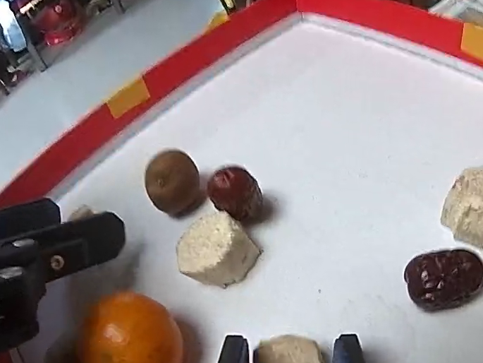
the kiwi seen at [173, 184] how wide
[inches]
1 inch
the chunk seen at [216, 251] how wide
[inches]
1 inch
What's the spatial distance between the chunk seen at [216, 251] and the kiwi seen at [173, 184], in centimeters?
4 centimeters
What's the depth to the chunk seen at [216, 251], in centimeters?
15 centimeters
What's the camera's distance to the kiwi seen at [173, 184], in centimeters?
17 centimeters
